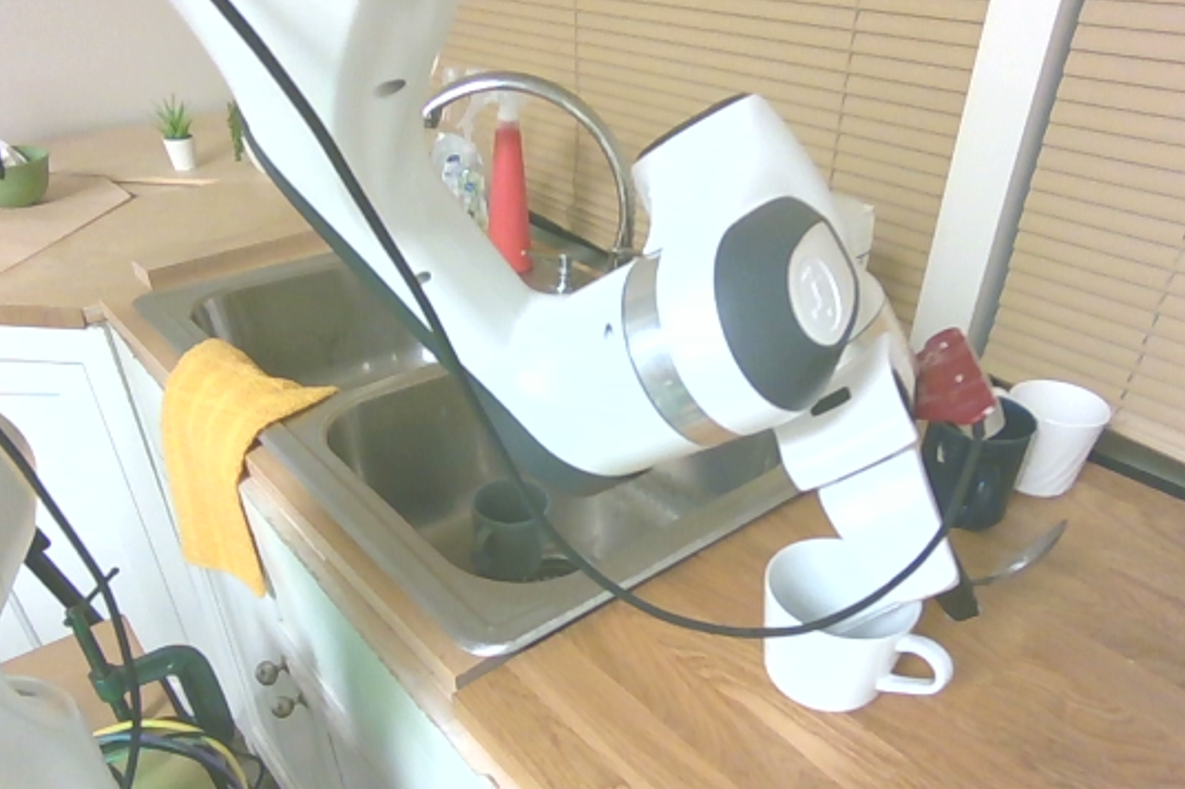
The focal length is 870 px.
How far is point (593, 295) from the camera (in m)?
0.399
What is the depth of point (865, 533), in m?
0.427
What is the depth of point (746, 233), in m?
0.353
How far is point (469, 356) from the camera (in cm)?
40.3
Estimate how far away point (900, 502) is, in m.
0.416
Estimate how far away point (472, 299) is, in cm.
39.2
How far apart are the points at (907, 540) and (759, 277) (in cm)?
16.0
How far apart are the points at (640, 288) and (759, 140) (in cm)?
9.8
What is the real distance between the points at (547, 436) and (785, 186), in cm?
16.0
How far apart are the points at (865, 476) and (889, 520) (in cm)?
2.4
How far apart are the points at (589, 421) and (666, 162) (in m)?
0.125
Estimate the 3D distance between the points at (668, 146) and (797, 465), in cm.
16.3
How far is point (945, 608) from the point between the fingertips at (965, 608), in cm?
2.0
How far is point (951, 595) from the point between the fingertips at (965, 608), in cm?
2.7
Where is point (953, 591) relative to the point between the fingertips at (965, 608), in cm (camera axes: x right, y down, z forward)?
-1.6, -1.3, -2.1
